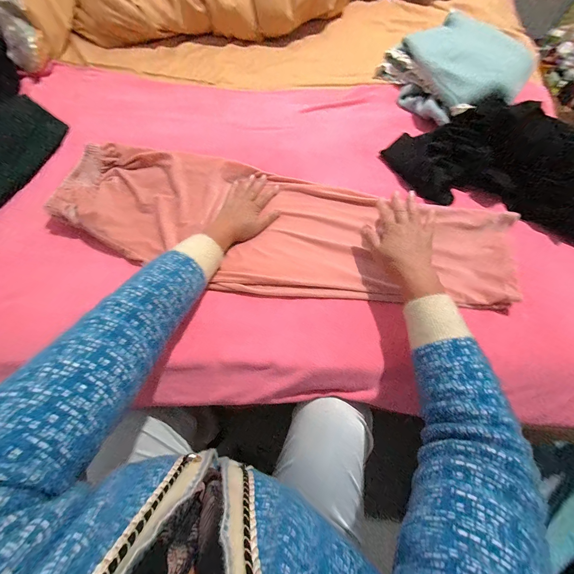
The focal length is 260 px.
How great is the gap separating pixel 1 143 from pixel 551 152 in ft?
3.502

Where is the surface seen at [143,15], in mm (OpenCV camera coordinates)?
(-354, -671, 633)

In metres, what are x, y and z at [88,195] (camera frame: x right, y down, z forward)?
(-0.387, -0.178, 0.499)

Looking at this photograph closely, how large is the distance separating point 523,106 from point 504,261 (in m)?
0.285

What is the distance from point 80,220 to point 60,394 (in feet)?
1.268

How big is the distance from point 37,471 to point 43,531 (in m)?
0.039

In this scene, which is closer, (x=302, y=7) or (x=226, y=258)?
(x=226, y=258)

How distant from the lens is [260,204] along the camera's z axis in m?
0.550

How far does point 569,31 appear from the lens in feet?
3.979

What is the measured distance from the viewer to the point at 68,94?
1.969ft

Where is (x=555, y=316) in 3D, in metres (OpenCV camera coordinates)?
(0.449, 0.049, 0.427)

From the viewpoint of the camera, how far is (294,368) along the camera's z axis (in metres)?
0.427

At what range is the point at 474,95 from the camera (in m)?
0.554

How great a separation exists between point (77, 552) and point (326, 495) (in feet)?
1.134

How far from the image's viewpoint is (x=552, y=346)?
0.420 metres

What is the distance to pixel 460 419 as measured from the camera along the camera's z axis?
0.940 feet

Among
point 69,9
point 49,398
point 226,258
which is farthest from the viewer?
point 69,9

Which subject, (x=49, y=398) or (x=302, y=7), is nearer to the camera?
(x=49, y=398)

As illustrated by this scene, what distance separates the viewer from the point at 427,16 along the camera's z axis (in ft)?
2.280

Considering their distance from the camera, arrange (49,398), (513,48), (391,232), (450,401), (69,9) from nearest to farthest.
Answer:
(49,398), (450,401), (391,232), (513,48), (69,9)

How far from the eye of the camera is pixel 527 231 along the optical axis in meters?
0.484

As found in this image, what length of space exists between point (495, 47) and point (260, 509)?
36.93 inches

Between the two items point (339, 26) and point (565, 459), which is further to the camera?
point (339, 26)
